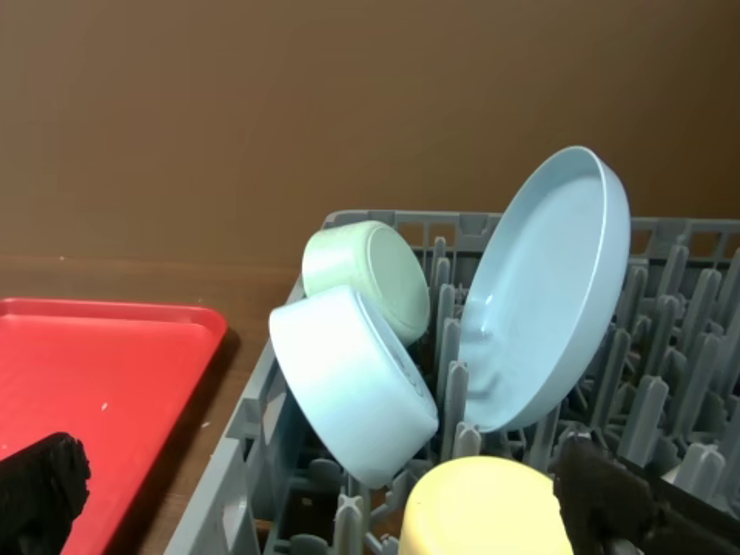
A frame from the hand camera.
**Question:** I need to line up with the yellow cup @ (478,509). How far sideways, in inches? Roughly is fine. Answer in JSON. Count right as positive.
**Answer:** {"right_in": 2}

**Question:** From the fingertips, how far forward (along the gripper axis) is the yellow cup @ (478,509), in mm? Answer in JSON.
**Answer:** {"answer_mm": 42}

